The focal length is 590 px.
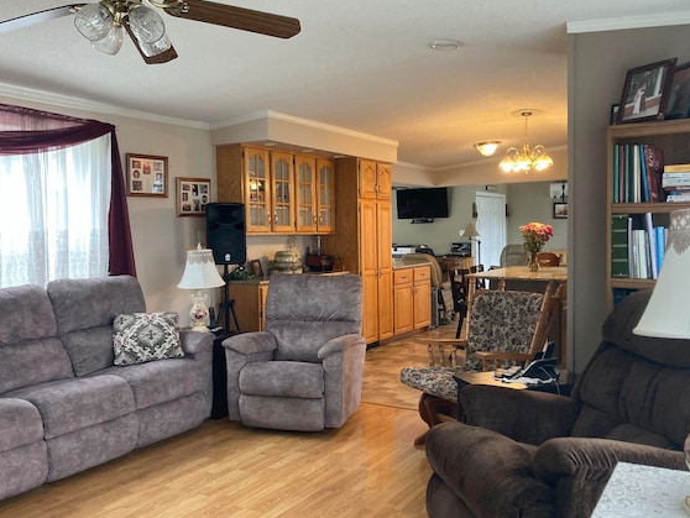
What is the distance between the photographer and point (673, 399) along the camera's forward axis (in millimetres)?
1936

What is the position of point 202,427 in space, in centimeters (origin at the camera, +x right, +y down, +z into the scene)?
(-101, 119, 415)

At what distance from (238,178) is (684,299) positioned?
463 cm

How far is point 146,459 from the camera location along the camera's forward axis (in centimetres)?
360

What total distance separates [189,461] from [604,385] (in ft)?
7.93

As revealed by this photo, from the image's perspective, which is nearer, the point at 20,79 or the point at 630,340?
the point at 630,340

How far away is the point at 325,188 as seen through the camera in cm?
648

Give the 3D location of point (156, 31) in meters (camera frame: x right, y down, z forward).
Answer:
(-0.66, -0.80, 2.08)

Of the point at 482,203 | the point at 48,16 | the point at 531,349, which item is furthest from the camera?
the point at 482,203

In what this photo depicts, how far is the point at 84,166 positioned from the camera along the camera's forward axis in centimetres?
459

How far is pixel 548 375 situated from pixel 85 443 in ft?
8.33

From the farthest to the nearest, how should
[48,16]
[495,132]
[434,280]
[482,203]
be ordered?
1. [482,203]
2. [434,280]
3. [495,132]
4. [48,16]

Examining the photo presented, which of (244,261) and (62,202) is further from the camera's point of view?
(244,261)

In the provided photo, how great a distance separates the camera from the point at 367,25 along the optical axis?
10.0ft

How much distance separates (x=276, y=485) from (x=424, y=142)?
4744 millimetres

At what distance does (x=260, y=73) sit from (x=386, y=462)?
2.61 meters

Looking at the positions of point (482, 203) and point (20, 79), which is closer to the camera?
point (20, 79)

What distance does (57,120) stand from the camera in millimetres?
4315

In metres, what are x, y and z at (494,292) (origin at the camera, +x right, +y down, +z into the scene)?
(1.00, 0.22, 3.91)

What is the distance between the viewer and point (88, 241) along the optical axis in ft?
15.2

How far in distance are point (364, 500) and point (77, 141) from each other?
3.30m

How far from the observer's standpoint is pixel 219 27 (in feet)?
10.00

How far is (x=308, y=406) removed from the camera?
3819 millimetres
